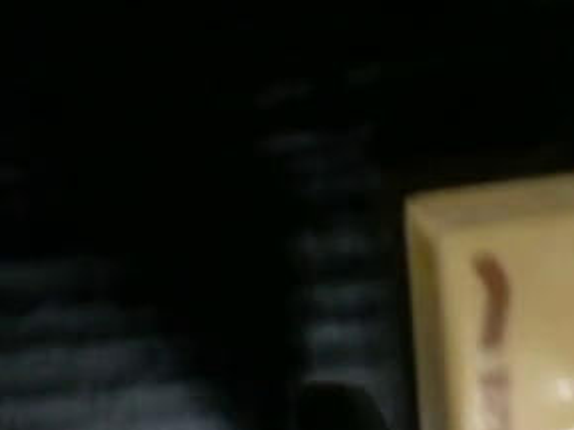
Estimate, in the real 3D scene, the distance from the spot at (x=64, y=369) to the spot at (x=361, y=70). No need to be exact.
approx. 0.05 meters
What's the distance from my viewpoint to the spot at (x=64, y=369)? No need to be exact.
approx. 0.14 meters
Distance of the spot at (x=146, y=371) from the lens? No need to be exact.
approx. 0.14 meters
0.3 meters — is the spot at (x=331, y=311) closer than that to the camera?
yes
